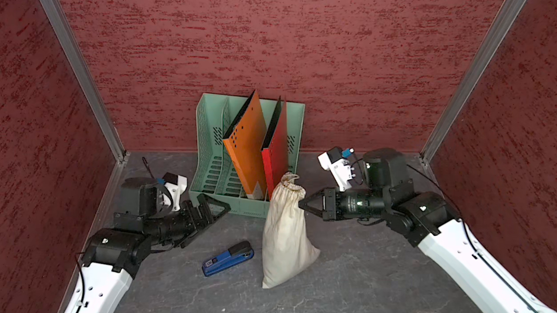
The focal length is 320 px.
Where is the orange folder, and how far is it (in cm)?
(246, 137), 93.3 cm
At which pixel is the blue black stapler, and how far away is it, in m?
(242, 251), 0.948 m
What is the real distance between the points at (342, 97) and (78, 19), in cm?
81.2
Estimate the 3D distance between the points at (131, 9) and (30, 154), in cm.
45.8
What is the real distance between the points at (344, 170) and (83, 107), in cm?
85.8
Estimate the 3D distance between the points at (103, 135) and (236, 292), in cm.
73.9
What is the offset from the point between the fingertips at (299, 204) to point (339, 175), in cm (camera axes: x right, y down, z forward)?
7.1, -6.1, -5.8
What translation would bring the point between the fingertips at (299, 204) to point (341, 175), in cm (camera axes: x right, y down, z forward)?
7.6, -6.1, -5.5
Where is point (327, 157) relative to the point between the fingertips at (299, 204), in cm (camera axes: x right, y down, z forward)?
5.0, -9.6, -4.4
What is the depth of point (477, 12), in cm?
86.5
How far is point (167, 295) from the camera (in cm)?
88.7
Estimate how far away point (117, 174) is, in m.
1.23
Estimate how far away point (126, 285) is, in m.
0.49
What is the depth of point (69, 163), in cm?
94.8
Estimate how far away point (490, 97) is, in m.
0.95
